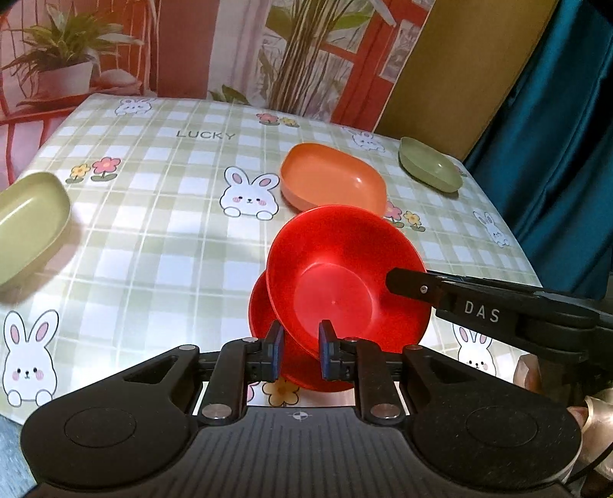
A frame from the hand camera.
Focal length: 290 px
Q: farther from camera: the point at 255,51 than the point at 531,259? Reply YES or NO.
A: NO
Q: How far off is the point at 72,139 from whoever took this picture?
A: 29.9 cm
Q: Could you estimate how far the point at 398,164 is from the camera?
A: 48.6 cm
